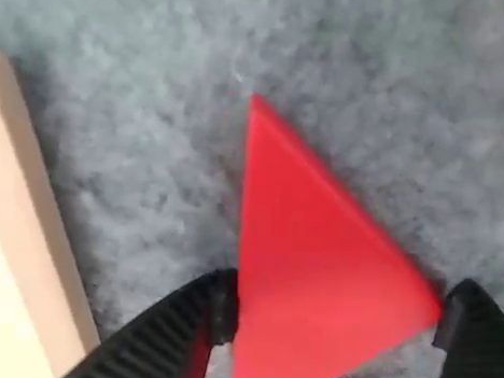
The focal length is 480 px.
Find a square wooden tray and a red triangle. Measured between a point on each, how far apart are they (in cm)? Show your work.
Square wooden tray: pixel (31, 213), depth ≈ 9.6 cm
Red triangle: pixel (317, 267), depth ≈ 10.9 cm
Offset in the image plane ≈ 5.9 cm
Depth offset = 10.9 − 9.6 = 1.3 cm
Total distance = √(offset in the image plane² + depth offset²) = √(5.9² + 1.3²) = 6.0 cm
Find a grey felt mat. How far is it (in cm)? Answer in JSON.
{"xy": [127, 84], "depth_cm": 9.3}
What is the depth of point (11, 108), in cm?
8.7
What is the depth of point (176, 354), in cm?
9.2
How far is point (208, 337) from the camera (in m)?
0.109
